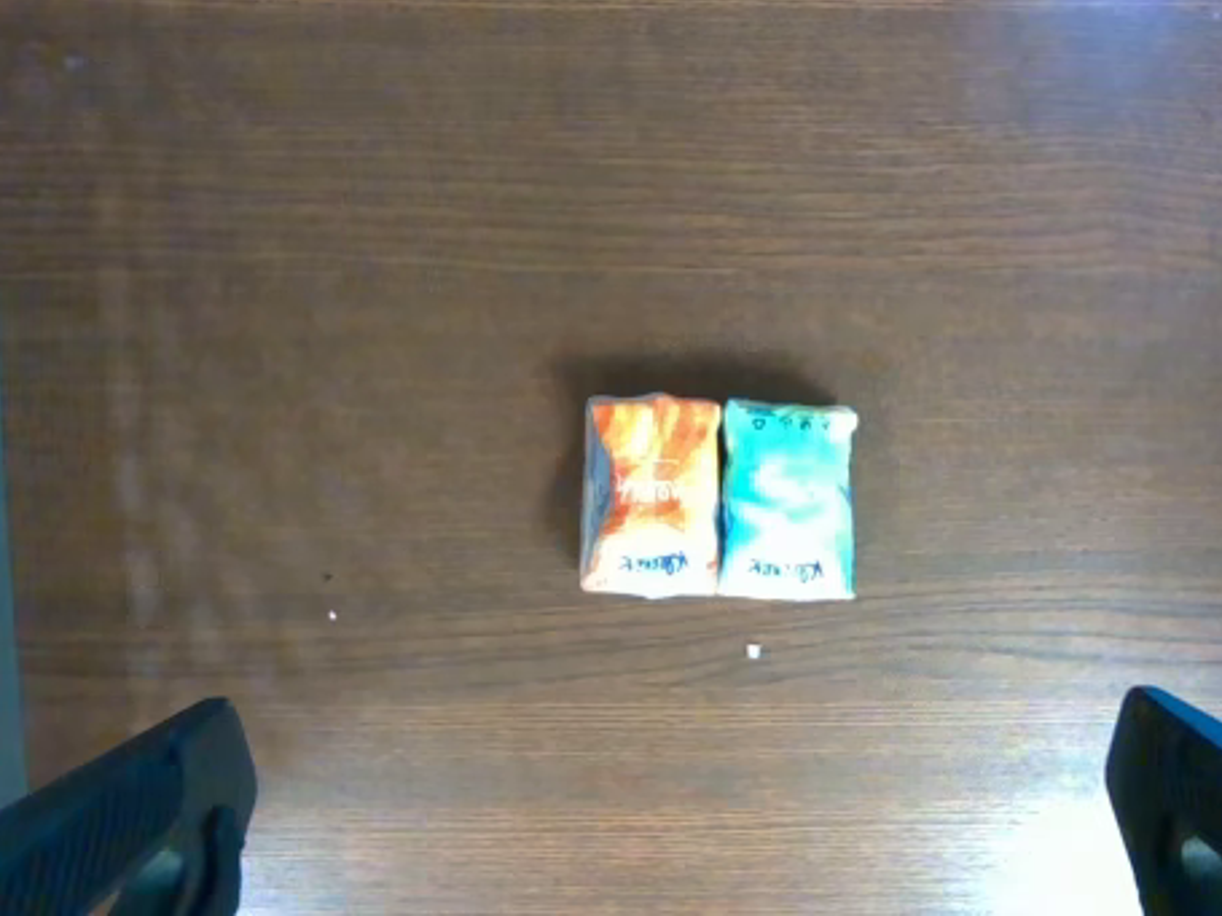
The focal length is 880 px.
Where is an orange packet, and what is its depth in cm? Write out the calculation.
Location: (651, 436)
Edge pixels: (649, 594), (652, 396)
Size in the image = sqrt((652 - 649)^2 + (594 - 396)^2) = 198 px
True size: about 7.6 cm
Distance = focal length * true size / size in the image = 880 * 7.6 / 198 = 33.8 cm
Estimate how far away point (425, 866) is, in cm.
36.1
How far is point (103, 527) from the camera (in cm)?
34.9
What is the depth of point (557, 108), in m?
0.348
